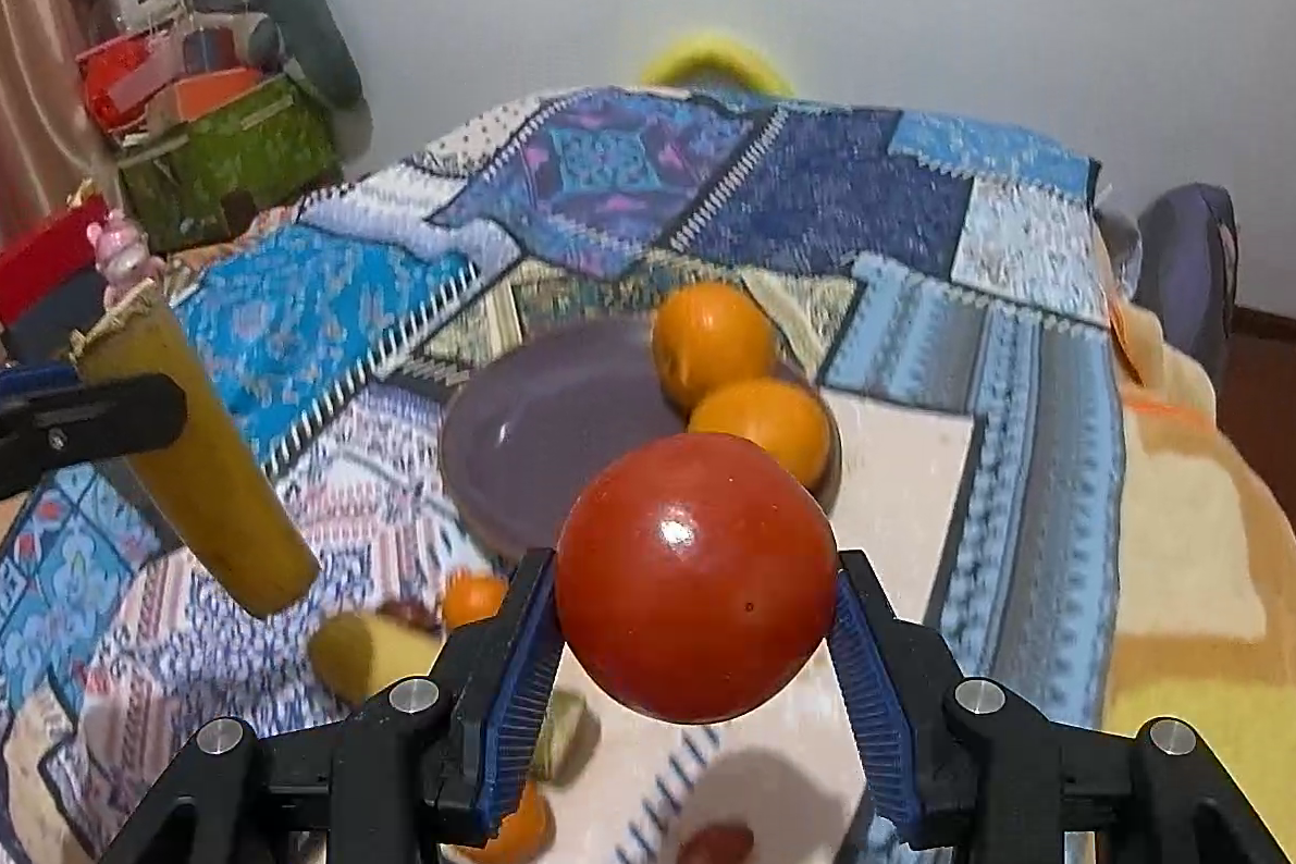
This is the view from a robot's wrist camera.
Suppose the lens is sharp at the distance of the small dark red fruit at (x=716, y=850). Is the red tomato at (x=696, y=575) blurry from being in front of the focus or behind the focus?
In front of the focus.
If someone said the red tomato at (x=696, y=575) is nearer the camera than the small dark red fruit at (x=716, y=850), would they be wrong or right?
Right.
